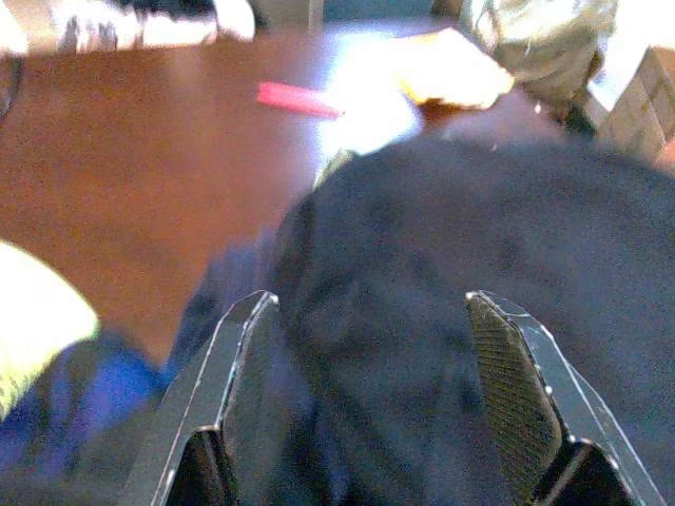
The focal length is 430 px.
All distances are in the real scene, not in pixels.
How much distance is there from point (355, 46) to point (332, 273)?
0.447 meters

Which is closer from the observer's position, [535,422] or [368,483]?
[535,422]

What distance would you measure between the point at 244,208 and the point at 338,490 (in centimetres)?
24.7

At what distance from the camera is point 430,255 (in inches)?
7.26

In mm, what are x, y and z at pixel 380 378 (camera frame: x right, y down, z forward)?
(14, 44, 152)

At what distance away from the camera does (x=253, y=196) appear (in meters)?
0.360

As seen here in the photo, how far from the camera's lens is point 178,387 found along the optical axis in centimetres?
7.4

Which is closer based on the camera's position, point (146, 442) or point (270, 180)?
point (146, 442)

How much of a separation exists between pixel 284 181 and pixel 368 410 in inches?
10.24

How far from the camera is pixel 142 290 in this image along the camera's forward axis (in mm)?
293

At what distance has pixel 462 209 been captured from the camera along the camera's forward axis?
191 mm

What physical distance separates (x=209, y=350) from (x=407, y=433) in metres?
0.086

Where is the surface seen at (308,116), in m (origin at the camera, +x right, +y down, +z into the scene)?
(-0.031, -0.139, 0.441)

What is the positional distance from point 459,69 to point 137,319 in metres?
0.438

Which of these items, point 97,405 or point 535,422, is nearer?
point 535,422

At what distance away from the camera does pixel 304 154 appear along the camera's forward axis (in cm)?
40.0

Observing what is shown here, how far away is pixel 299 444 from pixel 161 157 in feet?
1.040

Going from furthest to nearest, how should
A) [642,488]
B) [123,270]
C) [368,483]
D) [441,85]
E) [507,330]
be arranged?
1. [441,85]
2. [123,270]
3. [368,483]
4. [507,330]
5. [642,488]

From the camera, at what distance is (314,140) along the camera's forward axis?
0.414 metres

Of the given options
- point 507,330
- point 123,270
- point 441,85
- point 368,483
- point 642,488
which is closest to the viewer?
point 642,488

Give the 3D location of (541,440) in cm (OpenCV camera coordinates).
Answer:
(3.5, 3.2, 7.3)

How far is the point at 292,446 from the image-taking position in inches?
6.12

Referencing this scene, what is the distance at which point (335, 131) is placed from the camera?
426 millimetres
